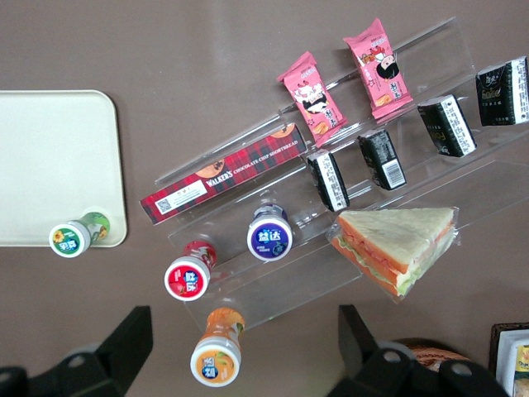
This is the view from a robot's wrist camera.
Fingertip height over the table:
39.8 centimetres
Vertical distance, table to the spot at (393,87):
6.7 centimetres
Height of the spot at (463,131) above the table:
14.5 centimetres
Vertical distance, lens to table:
53.8 centimetres
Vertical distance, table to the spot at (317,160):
14.6 centimetres
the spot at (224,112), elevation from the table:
0.0 centimetres
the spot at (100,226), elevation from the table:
2.6 centimetres
